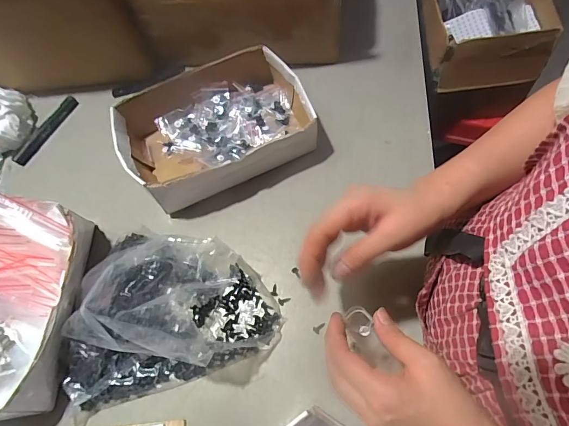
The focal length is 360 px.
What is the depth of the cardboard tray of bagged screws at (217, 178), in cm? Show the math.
Endpoints: (122, 167), (302, 85)
Actual size: about 28.8 cm
Size in pixels = sqrt((302 - 122)^2 + (167 - 85)^2) = 198 px
Depth = focal length * actual size / size in pixels = 360 * 28.8 / 198 = 52.4 cm
